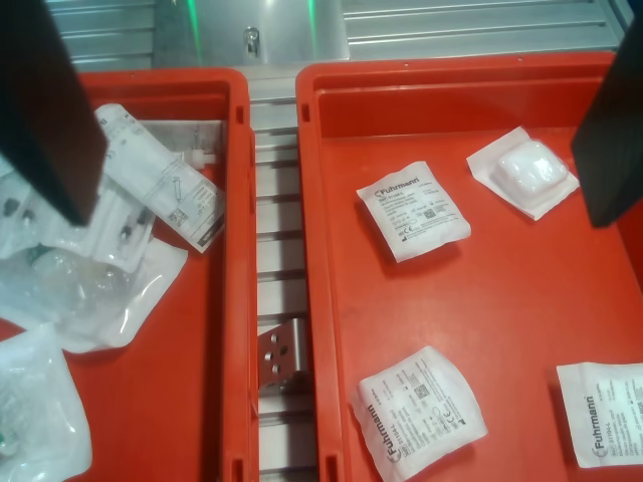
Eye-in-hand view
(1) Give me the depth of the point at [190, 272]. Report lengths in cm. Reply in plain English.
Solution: The distance between the lens and the point at [190, 272] is 51.6 cm.
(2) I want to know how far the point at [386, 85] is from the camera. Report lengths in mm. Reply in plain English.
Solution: From the viewpoint of this photo, the point at [386, 85] is 550 mm away.
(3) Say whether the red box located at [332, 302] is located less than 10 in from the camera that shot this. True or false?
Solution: false
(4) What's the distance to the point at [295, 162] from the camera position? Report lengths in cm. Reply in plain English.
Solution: The range from the camera to the point at [295, 162] is 58.2 cm.
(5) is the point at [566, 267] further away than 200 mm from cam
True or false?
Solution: true
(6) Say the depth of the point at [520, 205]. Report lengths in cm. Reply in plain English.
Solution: From where the picture was taken, the point at [520, 205] is about 54.8 cm away.
